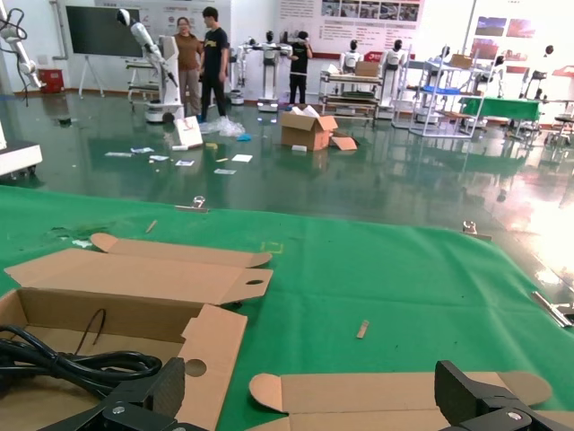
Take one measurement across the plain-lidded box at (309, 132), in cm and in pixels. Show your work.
True size ≈ 55.7 cm
Endpoints: (281, 130), (329, 134)
Size in the image = √((329 - 281)² + (134 - 130)²) = 48 px
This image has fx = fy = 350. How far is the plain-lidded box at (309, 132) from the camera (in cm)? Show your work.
Depth = focal length · true size / size in the image = 350 · 55.7 / 48 = 406.1 cm
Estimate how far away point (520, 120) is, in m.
4.910
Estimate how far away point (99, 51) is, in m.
5.462
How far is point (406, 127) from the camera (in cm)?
515.2
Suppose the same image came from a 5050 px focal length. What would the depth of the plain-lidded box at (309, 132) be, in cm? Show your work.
Depth = focal length · true size / size in the image = 5050 · 55.7 / 48 = 5860.1 cm
